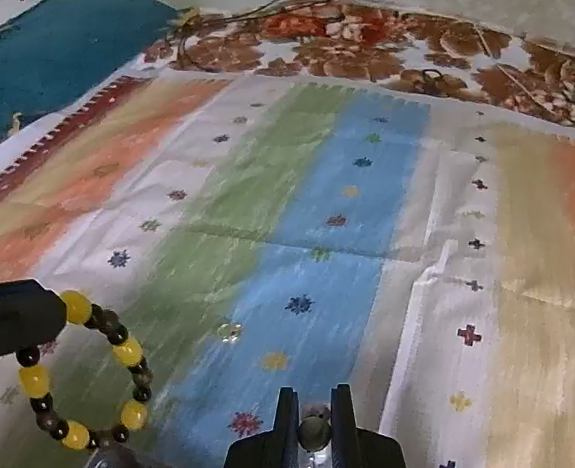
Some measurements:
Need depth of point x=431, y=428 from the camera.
approximately 267 millimeters
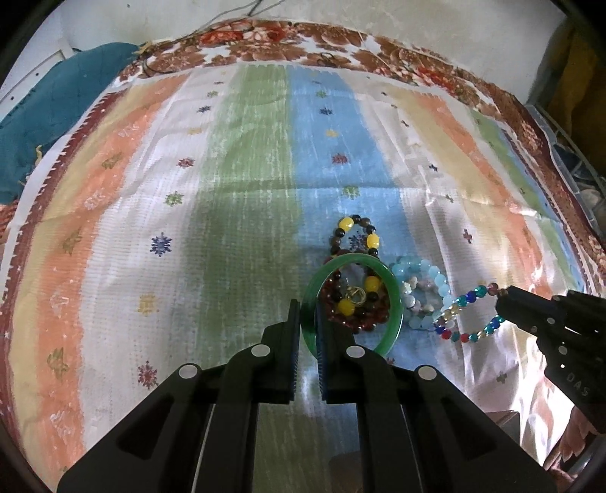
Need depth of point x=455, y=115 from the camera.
approximately 429 millimeters
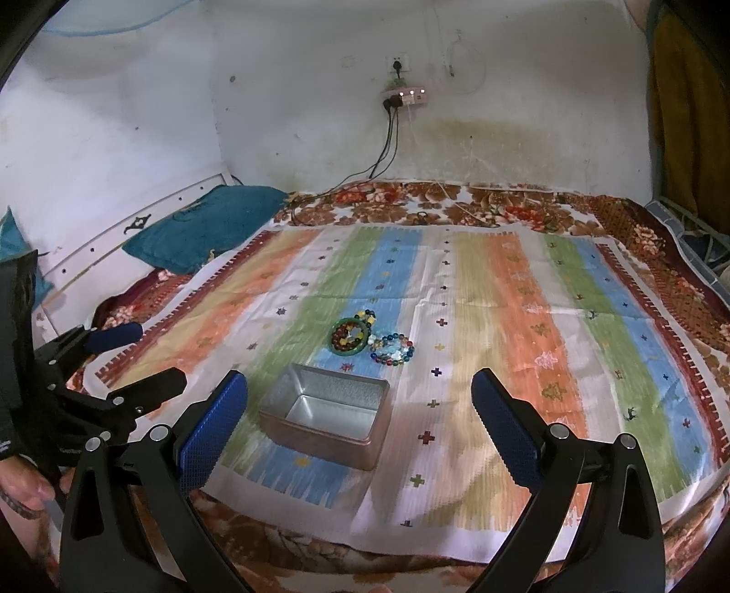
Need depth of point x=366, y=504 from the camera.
approximately 237 millimeters
